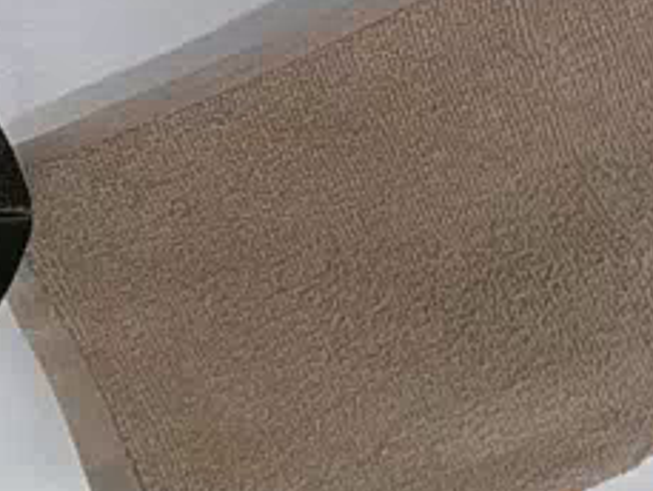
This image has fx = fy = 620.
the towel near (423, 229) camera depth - 9.1 inches
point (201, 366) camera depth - 8.6 inches
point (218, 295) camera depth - 8.7 inches
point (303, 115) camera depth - 8.6 inches
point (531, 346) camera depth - 9.3 inches
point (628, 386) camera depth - 9.7 inches
